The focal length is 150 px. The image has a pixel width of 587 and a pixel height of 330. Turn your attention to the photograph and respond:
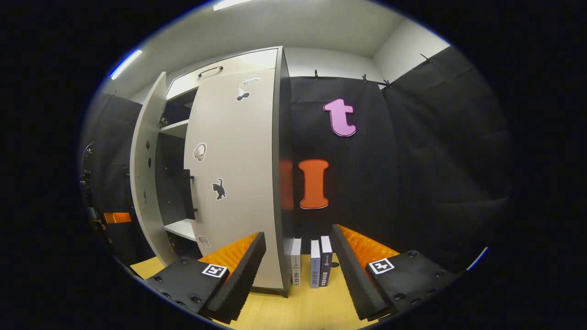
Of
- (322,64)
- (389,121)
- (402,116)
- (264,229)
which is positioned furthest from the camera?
(322,64)

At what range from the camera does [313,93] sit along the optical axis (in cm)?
87.3

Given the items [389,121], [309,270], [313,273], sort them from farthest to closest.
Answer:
[389,121], [309,270], [313,273]

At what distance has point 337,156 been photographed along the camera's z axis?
836mm

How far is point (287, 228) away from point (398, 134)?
3.092ft

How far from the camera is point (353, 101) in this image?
85.7 cm

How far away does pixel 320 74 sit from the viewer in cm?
96.9

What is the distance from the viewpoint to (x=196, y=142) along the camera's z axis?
0.360m

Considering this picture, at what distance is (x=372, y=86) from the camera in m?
0.857

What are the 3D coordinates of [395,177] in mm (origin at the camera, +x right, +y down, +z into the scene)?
(662, 63, 789)

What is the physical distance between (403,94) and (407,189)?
2.458ft

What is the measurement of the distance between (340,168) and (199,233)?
781mm

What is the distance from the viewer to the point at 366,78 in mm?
893

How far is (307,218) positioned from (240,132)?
681mm

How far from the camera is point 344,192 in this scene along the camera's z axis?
0.819 meters

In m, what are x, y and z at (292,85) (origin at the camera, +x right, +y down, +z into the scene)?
(-0.008, -0.671, 0.883)

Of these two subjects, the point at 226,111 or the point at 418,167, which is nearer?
the point at 226,111

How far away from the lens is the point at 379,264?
0.062m

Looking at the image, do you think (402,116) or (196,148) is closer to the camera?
(196,148)

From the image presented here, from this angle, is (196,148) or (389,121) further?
(389,121)

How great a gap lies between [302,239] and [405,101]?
125.0cm

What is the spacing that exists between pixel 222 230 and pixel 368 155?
867mm

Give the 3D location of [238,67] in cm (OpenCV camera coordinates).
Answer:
(-19.4, -40.2, 36.9)
